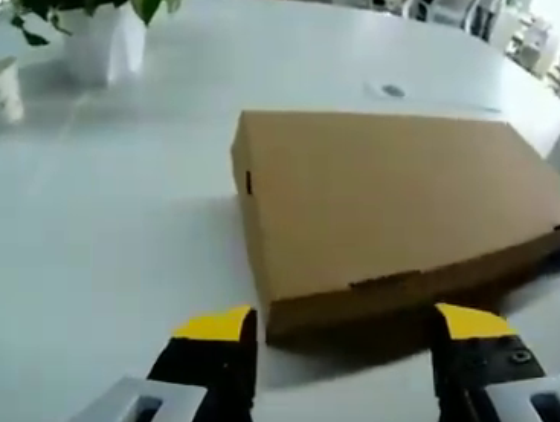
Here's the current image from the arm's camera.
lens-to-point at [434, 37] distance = 0.795m
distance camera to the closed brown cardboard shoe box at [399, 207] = 0.193m
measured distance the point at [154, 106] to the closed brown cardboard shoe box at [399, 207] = 0.343m
